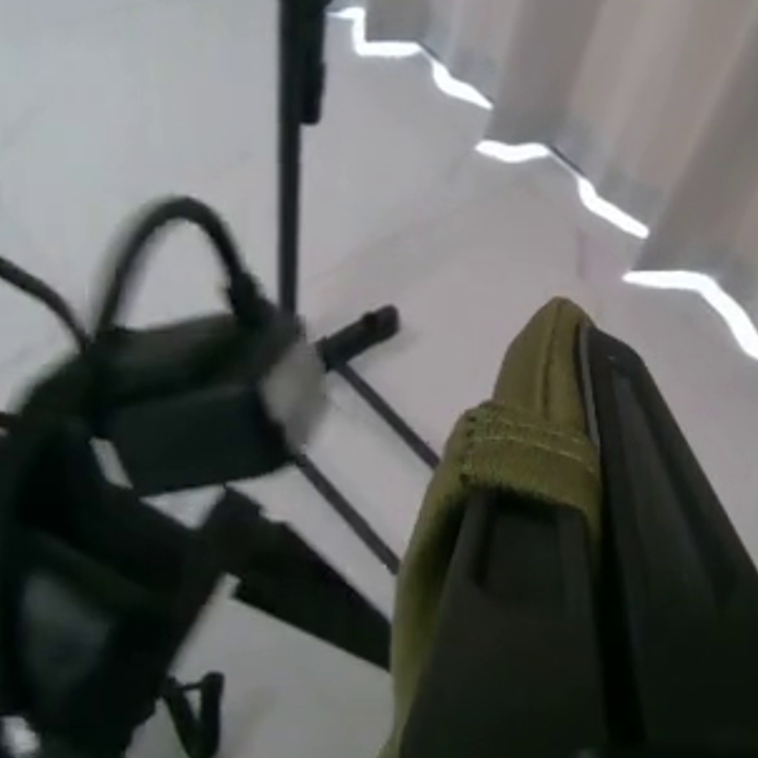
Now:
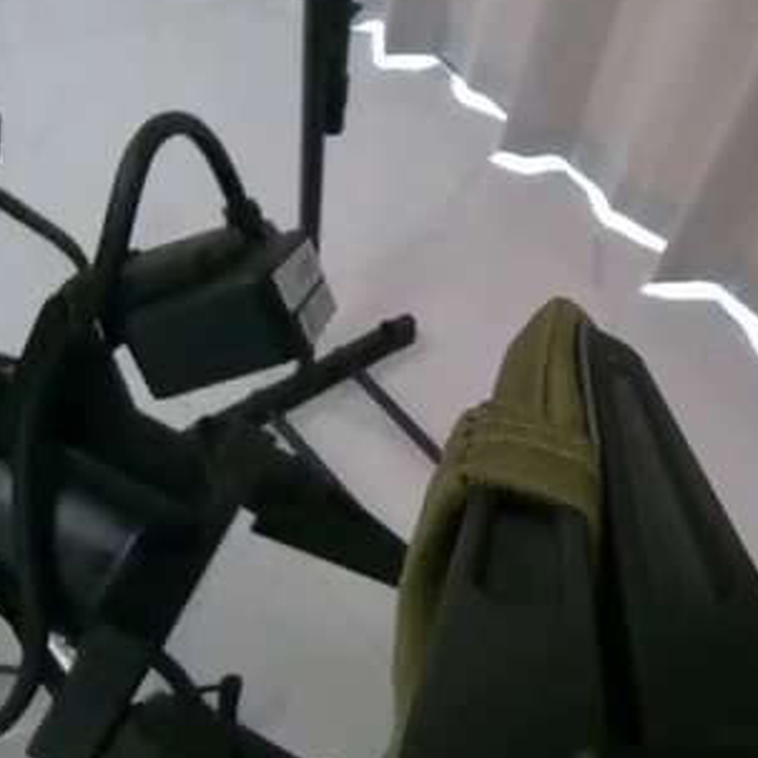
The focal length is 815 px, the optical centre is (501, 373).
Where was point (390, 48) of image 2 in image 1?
[370, 36]
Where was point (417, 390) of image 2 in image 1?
[402, 382]
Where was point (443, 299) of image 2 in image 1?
[429, 292]
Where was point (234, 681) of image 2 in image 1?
[216, 678]
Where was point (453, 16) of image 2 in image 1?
[434, 5]
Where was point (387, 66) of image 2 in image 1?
[368, 53]
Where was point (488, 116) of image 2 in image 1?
[471, 105]
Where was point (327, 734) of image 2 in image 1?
[318, 729]
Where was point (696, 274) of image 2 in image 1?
[678, 263]
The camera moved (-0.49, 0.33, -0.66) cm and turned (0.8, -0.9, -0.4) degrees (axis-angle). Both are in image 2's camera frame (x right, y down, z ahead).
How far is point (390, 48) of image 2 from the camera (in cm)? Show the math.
Same point in image 1: (370, 36)
Lens distortion: small
Corrected for the turn = (370, 36) rotated by (-0.8, 0.9, 0.4) degrees = (386, 49)
Parallax in x = 386 − 390 = -4 px, too small to triangulate
Depth by eye ≈ 175.7 cm
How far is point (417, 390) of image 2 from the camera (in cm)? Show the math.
Same point in image 1: (402, 382)
Lens distortion: small
Corrected for the turn = (402, 382) rotated by (-0.8, 0.9, 0.4) degrees = (415, 393)
Parallax in y = 393 − 390 = 3 px, too small to triangulate
Depth by eye ≈ 123.4 cm
